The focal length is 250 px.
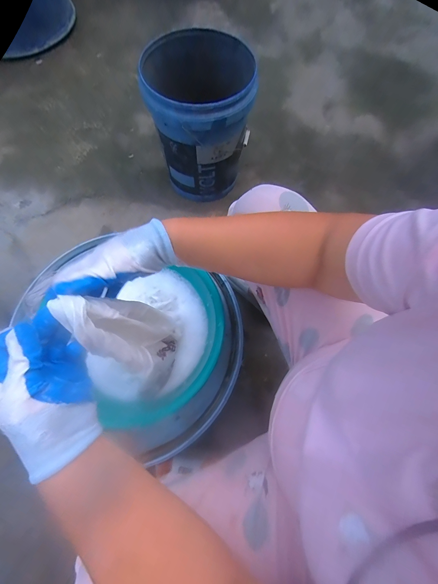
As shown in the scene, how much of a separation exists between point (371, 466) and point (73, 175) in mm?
1254

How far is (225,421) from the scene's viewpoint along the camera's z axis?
70.9 centimetres

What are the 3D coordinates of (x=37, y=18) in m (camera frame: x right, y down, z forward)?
(-0.827, -1.243, 1.146)

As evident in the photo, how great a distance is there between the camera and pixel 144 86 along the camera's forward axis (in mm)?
623

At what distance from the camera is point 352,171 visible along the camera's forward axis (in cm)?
108.5

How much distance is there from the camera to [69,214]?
0.949 m

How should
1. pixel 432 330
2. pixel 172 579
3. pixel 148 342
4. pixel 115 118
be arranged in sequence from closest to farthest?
pixel 432 330 < pixel 172 579 < pixel 148 342 < pixel 115 118

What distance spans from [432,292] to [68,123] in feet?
4.658

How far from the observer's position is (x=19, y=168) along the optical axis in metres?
1.043

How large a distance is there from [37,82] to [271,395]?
1.684m

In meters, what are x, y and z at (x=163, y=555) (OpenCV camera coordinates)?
(-0.051, 0.240, 0.230)

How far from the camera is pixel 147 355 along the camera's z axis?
418 mm

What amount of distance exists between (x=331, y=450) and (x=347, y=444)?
23 millimetres

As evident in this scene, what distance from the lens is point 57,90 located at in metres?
1.197

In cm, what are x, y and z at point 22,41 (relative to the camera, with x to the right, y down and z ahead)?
(-90.7, -115.7, 116.3)

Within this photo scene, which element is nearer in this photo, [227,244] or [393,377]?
[393,377]

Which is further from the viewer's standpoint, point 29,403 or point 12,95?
point 12,95

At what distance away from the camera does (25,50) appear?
1.184 meters

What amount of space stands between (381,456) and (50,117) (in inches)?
60.65

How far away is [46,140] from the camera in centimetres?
107.7

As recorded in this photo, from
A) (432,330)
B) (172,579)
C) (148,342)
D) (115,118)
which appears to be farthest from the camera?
(115,118)

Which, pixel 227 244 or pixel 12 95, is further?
pixel 12 95

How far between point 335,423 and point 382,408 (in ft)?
0.200
